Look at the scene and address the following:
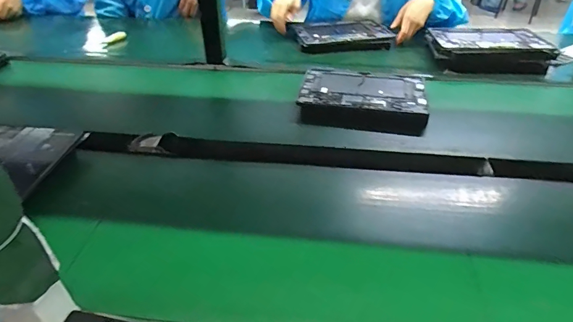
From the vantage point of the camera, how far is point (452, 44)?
92.9cm

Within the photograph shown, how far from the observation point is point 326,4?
1217mm

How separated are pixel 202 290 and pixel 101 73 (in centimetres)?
78.9

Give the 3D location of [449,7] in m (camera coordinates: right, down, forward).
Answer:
(0.464, -0.437, 1.087)

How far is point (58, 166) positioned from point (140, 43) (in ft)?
3.020

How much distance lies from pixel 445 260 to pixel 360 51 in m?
0.719

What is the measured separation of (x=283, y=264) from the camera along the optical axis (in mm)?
482

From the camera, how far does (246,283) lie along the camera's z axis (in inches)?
18.84

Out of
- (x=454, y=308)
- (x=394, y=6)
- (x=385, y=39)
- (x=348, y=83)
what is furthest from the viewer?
(x=394, y=6)

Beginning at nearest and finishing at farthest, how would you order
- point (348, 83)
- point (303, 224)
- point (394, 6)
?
1. point (303, 224)
2. point (348, 83)
3. point (394, 6)

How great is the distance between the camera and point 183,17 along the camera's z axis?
1352 mm

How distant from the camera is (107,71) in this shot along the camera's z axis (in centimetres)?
104.7

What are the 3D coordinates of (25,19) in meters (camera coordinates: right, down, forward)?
(-0.904, -0.491, 1.323)

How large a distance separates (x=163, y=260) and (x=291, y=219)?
28.8 centimetres

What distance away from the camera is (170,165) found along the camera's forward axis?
0.669 metres

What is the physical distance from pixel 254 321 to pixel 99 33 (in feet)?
4.751

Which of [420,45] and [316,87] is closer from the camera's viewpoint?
[316,87]

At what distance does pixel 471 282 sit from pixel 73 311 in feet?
1.480

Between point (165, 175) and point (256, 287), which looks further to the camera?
point (165, 175)

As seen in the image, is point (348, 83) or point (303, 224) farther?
point (348, 83)

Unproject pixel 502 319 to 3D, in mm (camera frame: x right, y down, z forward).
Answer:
(250, 184, 443)

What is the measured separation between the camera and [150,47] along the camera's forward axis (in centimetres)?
140.4

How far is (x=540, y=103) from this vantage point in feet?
2.888
